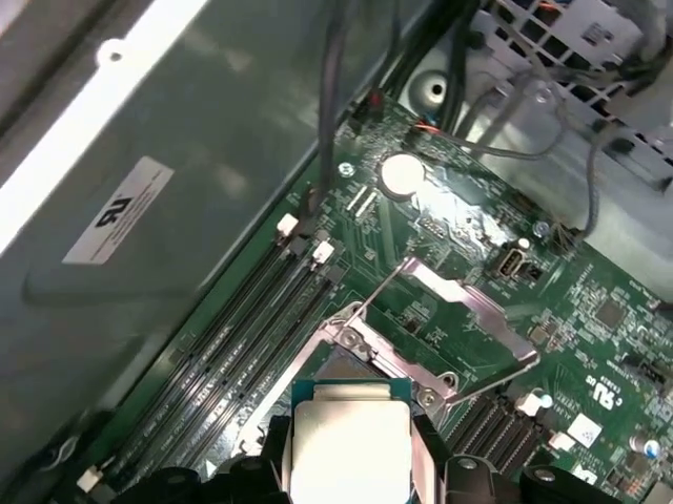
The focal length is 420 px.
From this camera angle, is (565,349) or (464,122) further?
(464,122)

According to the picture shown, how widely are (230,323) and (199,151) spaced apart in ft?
0.362

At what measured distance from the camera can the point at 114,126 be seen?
0.247 feet

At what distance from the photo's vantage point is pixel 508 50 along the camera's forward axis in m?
0.218

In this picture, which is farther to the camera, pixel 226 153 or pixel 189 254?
pixel 189 254

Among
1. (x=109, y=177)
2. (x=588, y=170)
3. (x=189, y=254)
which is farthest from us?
(x=588, y=170)

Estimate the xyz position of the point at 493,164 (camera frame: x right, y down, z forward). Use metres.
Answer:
(0.083, -0.049, 0.219)

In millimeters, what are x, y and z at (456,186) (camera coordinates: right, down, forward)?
(60, -35, 207)

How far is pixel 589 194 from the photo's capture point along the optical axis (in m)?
0.215

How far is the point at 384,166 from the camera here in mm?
203

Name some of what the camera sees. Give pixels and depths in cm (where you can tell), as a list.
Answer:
- cpu cover [463,299]
- green motherboard [589,316]: 20.2 cm

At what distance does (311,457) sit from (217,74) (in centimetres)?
12.5

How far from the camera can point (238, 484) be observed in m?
0.098

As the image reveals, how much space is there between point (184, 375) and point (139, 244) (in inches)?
4.11

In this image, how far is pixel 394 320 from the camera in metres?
0.202

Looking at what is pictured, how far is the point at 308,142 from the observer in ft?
0.631

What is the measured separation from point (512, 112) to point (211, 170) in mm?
174

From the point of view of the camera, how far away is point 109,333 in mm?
142
